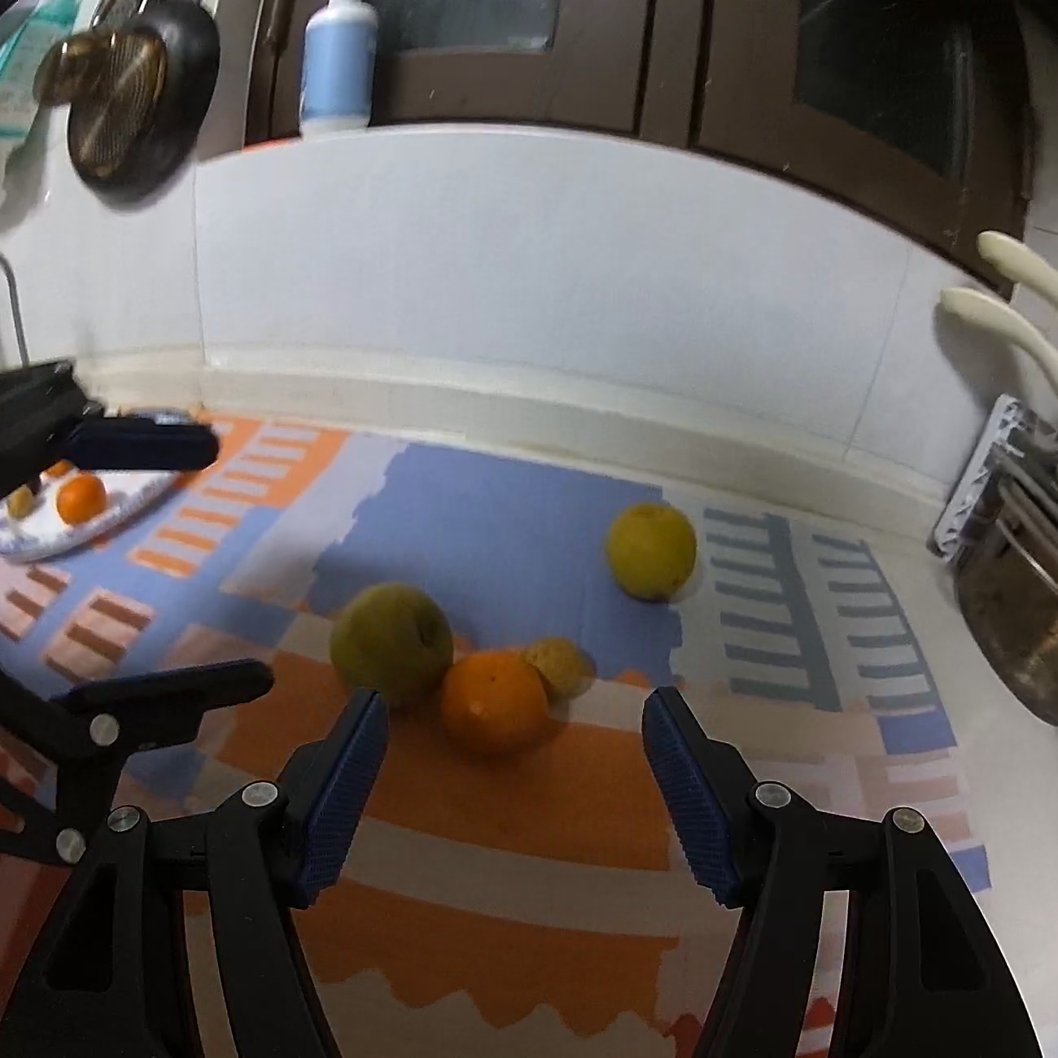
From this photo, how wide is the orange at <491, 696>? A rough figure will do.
roughly 38mm
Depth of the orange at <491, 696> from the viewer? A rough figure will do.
It's about 169mm away.
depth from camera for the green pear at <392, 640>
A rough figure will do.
171mm.
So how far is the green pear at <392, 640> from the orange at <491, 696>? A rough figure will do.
Estimated: 40mm.
